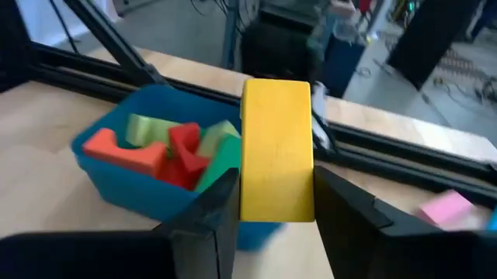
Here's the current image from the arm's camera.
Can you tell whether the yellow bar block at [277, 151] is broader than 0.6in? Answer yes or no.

Yes.

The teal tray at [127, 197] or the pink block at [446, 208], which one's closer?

The teal tray.

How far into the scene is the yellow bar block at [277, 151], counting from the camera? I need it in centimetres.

Around 10.2cm.

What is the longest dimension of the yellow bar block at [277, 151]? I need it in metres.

Around 0.058m.

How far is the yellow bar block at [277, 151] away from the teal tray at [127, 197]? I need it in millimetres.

Around 171mm.

